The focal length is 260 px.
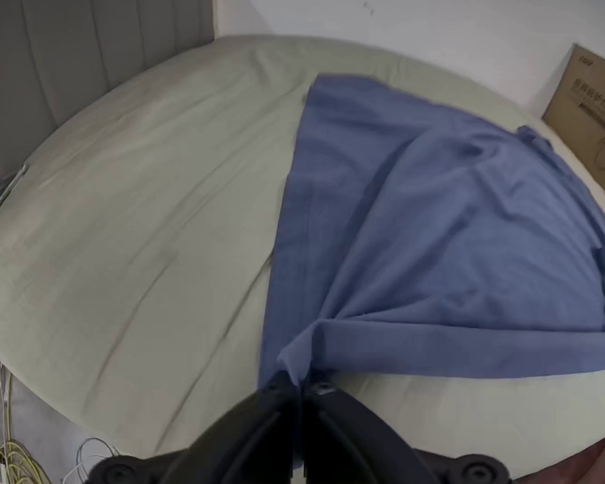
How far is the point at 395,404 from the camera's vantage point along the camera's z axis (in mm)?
108

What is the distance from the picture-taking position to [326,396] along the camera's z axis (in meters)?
0.077

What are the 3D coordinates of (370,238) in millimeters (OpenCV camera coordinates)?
(45, -3, 168)

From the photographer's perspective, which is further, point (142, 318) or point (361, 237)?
point (361, 237)

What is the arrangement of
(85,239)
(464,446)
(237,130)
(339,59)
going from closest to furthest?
(464,446)
(85,239)
(237,130)
(339,59)

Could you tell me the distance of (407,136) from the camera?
0.267 meters

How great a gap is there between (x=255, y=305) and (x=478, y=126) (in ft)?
1.477

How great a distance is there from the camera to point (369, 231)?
0.562 ft

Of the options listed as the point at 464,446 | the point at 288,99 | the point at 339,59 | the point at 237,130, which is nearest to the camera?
the point at 464,446

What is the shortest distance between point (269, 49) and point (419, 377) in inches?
29.28

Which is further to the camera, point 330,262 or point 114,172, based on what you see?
point 114,172

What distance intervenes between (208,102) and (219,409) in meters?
0.340

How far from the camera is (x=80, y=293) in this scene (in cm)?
11.9

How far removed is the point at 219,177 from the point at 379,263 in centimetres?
13.5

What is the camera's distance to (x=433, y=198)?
205 millimetres

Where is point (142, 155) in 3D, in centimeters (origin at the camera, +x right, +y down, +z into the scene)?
(-15.5, -8.8, 21.1)

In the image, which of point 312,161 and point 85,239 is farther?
point 312,161

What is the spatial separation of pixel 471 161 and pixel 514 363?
0.786ft

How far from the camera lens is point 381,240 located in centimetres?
16.9

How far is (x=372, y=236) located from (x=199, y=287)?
114 mm

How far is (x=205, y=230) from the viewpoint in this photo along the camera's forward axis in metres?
0.157

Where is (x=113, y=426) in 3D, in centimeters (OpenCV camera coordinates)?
(-9.2, 8.7, 7.8)

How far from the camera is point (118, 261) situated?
0.447 feet
